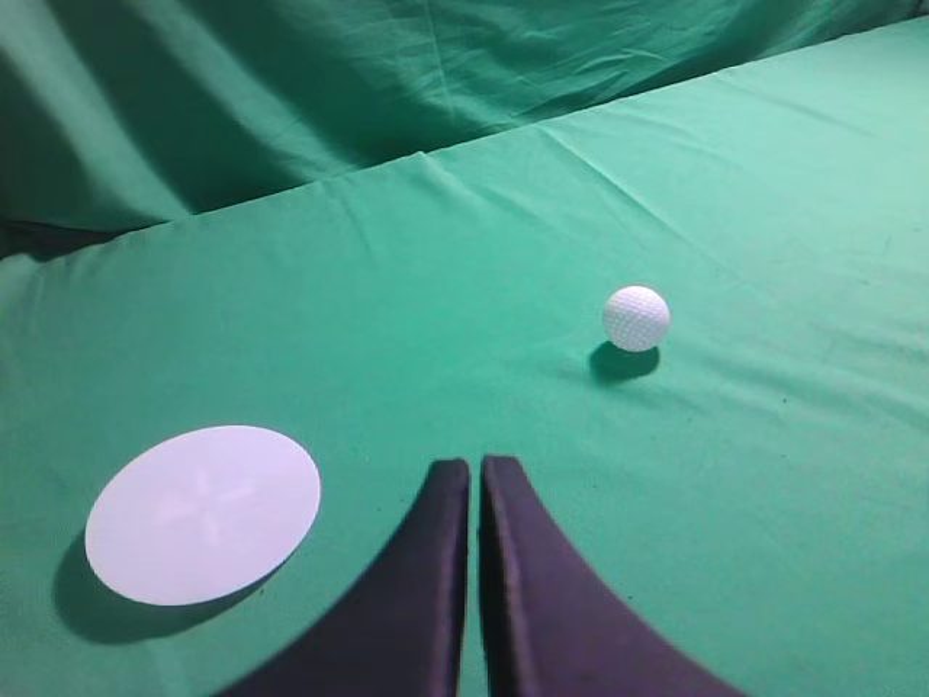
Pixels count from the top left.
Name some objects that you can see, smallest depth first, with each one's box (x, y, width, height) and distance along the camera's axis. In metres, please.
1. white plate: [84, 425, 237, 181], 0.378 m
2. white golf ball: [602, 286, 69, 65], 0.421 m

